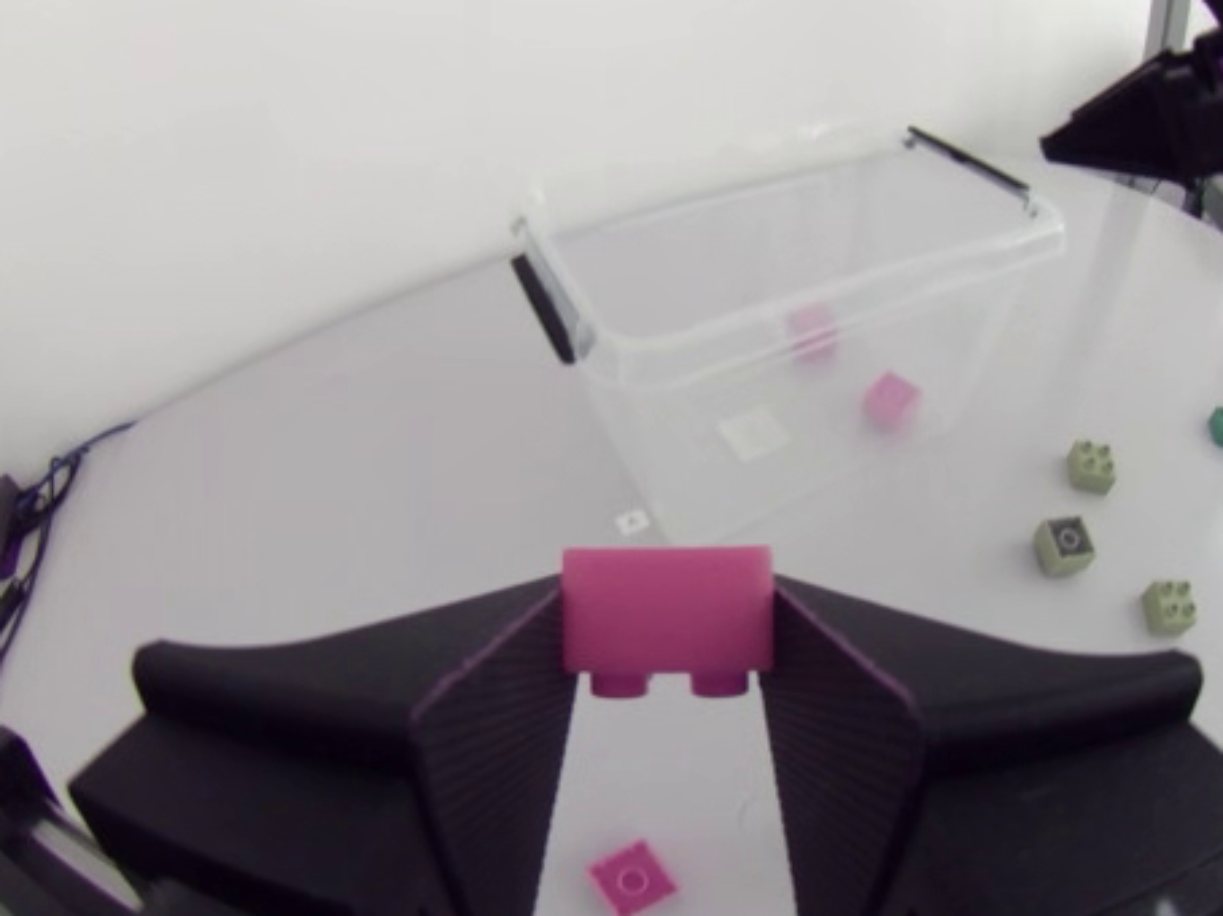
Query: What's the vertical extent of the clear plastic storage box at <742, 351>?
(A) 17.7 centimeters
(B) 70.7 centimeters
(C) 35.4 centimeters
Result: (A)
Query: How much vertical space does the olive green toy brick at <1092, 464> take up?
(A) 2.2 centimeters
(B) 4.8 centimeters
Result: (A)
